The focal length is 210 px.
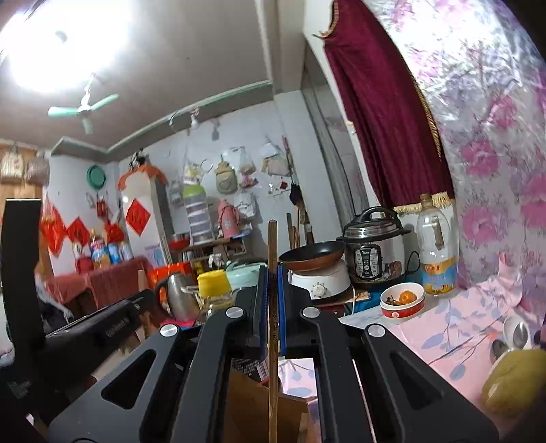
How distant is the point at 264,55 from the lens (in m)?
1.427

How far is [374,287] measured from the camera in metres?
0.663

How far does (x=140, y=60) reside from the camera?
100.6cm

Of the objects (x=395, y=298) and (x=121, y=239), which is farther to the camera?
(x=121, y=239)

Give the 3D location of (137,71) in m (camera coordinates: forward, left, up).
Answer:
(1.106, 1.092, 1.180)

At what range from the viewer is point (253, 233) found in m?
2.320

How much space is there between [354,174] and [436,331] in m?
1.954

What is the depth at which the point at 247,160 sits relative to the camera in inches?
91.21

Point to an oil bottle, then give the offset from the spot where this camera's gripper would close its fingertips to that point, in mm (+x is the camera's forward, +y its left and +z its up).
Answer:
[439,252], offset (288, -430, -54)

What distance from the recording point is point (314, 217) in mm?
2114

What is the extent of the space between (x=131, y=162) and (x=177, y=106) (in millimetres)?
927

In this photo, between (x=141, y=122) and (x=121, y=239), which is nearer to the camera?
(x=141, y=122)

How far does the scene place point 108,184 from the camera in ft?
7.687

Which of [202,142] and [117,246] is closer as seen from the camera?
[117,246]

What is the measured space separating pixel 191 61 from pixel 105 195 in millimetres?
2235

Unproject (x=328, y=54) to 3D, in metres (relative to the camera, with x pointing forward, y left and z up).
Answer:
(0.871, -0.303, 0.905)

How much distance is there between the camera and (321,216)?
2102 mm

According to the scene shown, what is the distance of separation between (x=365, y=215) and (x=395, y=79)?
0.524 metres

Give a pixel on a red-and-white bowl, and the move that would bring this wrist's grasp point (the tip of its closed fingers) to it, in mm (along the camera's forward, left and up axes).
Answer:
[403,300], offset (298, -326, -172)

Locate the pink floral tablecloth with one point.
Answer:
(454, 327)
